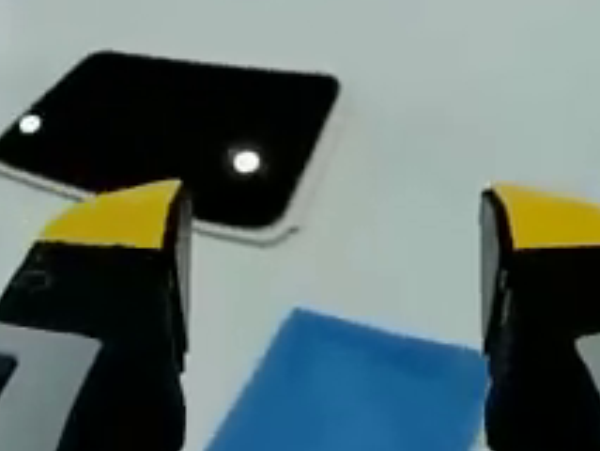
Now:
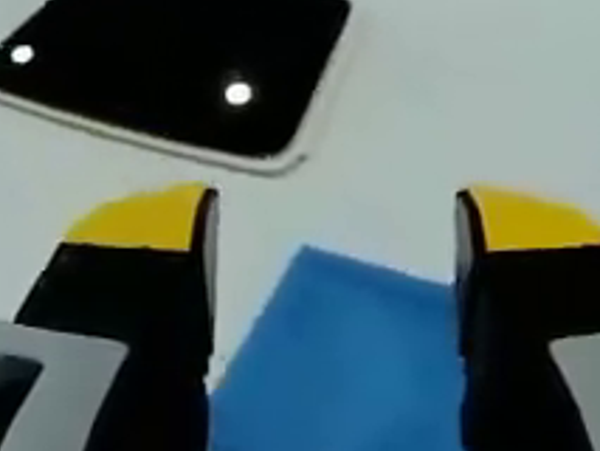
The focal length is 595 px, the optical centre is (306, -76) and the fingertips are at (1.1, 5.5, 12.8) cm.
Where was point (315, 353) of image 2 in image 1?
[308, 405]
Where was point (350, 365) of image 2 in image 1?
[340, 413]
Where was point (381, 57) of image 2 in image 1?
[370, 130]
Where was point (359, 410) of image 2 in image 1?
out of view
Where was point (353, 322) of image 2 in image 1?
[344, 377]
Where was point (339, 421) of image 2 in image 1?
out of view
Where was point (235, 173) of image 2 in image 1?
[230, 243]
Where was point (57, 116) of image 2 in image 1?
[68, 192]
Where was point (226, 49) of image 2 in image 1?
[223, 127]
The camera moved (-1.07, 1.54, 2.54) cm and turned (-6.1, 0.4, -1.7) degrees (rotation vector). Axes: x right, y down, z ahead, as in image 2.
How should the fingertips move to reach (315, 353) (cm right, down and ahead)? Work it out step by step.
Match in image 1: (308, 405)
Lens distortion: too large to triangulate
Depth ≈ 18.4 cm
Right of the camera ≈ 0.3 cm
Down from the camera ≈ 16.4 cm
From the fingertips = (right, down, depth) - fingertips = (0.3, 16.4, 18.4) - (1.1, 5.5, 12.8) = (-0.8, 10.9, 5.6) cm
If I closed now, would that point be between the fingertips? no
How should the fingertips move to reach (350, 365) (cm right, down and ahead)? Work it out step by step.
Match in image 1: (340, 413)
Lens distortion: too large to triangulate
Depth ≈ 17.8 cm
Right of the camera ≈ 1.7 cm
Down from the camera ≈ 16.5 cm
From the fingertips = (right, down, depth) - fingertips = (1.7, 16.5, 17.8) - (1.1, 5.5, 12.8) = (0.6, 11.0, 5.0) cm
If I closed now, would that point be between the fingertips? no
